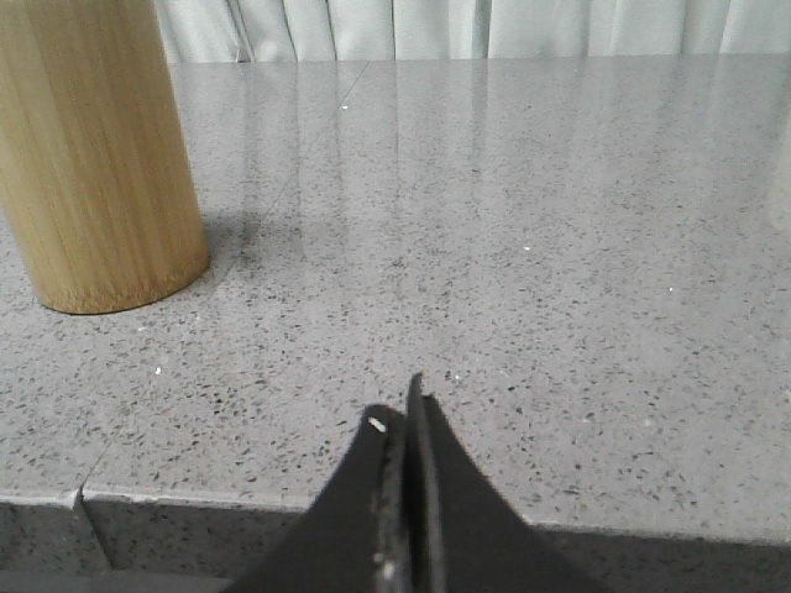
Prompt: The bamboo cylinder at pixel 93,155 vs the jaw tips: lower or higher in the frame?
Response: higher

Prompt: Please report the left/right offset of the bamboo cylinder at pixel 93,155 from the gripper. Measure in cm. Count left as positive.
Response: 12

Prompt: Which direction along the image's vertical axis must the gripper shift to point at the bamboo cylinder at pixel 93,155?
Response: up

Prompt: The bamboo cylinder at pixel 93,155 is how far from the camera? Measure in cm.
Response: 24

